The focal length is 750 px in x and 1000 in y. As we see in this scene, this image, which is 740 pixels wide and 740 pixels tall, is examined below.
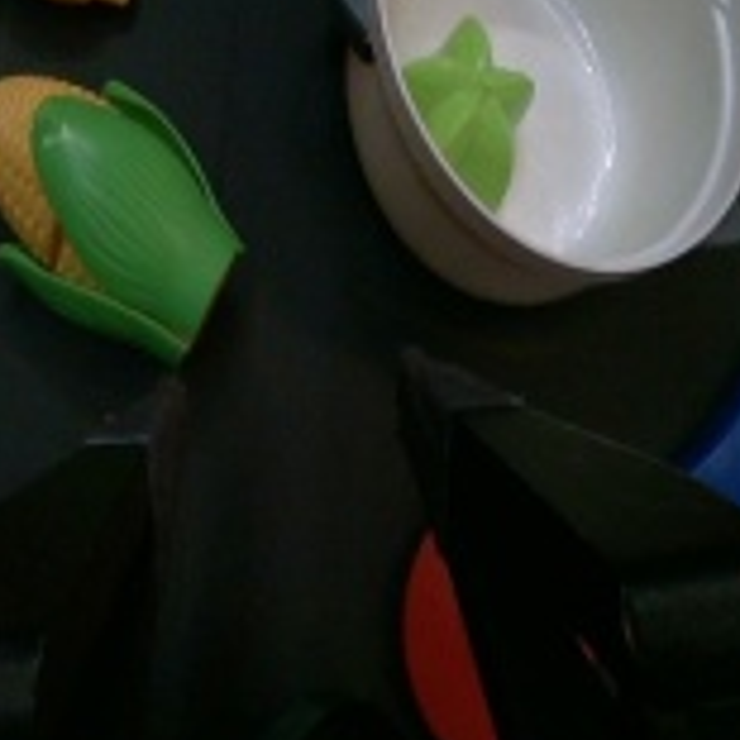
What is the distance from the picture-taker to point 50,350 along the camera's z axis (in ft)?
0.79

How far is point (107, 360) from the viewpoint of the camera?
24.6cm

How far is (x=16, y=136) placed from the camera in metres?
0.22

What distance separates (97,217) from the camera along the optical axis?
21.2 cm

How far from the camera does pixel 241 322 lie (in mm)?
262

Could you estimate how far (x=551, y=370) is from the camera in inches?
11.70

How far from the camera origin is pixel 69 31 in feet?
0.84
